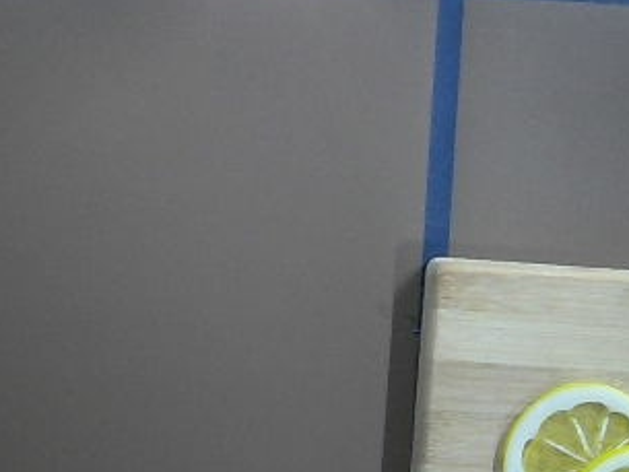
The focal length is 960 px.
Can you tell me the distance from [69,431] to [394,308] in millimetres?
131

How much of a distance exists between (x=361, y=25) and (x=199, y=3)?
6.2 cm

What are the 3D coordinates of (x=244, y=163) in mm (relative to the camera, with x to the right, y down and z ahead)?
(-26, -27, 361)

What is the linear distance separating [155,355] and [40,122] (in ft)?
0.321

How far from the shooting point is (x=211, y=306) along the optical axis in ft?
1.194

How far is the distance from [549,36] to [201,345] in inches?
6.97

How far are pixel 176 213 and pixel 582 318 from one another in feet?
0.507

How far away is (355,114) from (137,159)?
3.32 inches

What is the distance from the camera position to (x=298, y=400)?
369 mm

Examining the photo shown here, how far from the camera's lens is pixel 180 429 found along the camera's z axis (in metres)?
0.367

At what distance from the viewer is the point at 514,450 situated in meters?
0.358

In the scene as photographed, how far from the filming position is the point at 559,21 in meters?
0.365

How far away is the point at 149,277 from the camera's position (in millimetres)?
362

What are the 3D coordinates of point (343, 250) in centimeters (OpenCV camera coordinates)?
(1.1, 0.5, 36.6)

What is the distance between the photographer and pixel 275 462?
37.0 centimetres

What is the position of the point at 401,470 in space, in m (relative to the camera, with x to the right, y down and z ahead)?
(0.032, 0.088, 0.373)

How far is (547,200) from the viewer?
1.213 feet

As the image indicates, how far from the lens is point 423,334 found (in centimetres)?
36.2
